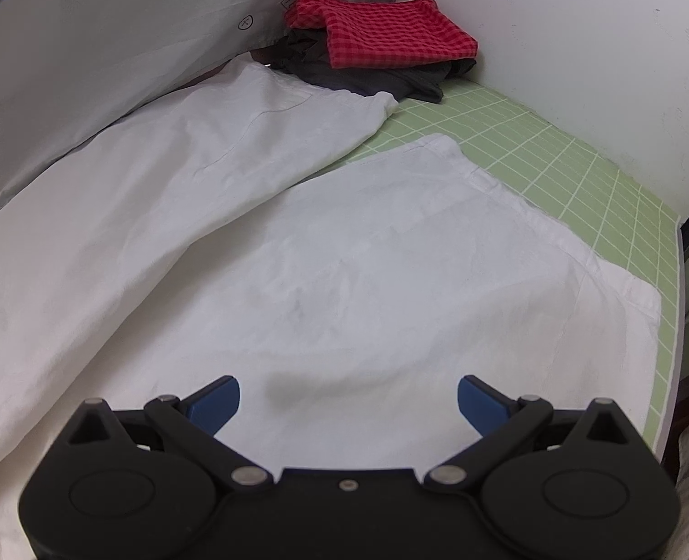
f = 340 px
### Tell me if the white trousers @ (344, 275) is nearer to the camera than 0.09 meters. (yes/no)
No

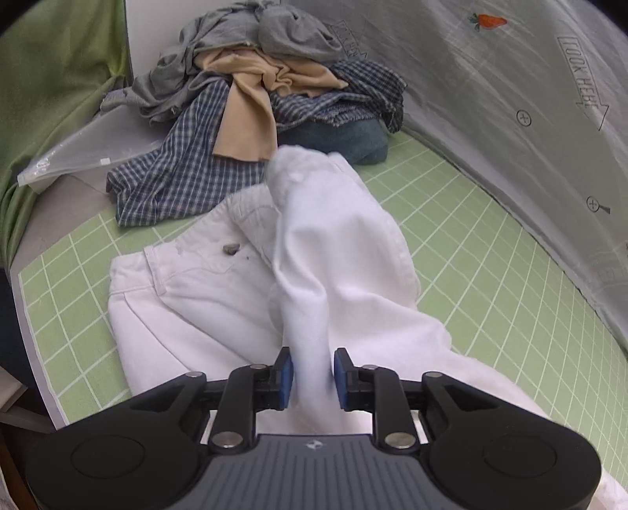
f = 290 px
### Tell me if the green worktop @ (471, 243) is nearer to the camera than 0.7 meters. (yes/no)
Yes

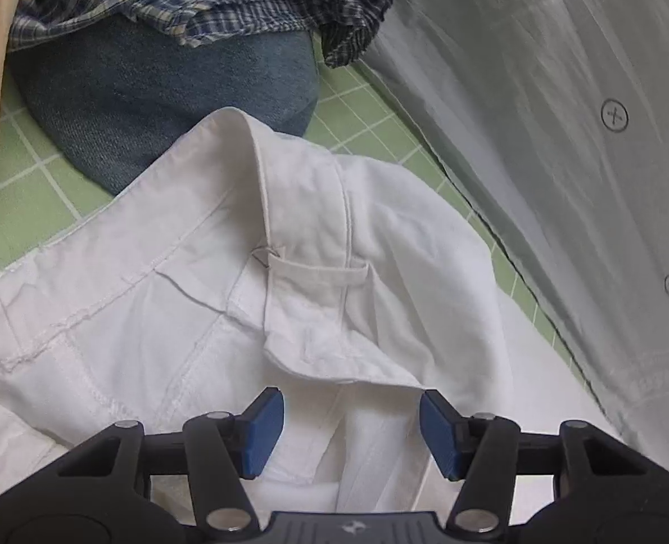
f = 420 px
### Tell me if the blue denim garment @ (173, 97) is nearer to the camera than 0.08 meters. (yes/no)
No

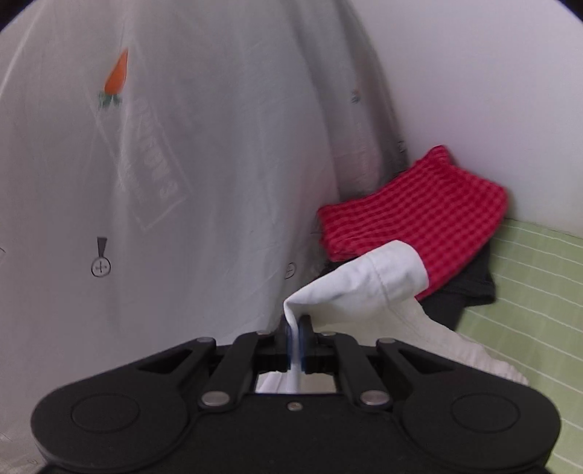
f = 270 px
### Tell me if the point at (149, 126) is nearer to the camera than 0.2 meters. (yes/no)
No

